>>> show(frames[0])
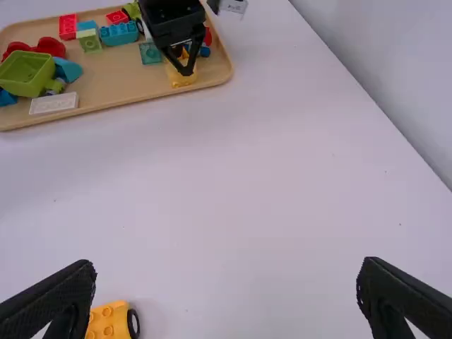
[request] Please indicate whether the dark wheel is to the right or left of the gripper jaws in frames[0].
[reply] Left.
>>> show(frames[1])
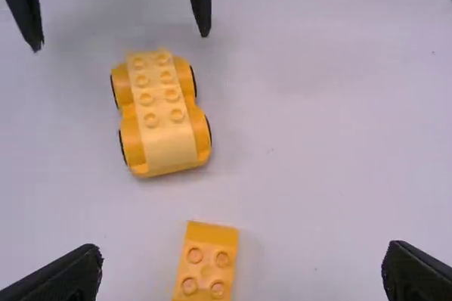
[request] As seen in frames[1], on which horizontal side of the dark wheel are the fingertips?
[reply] Right.
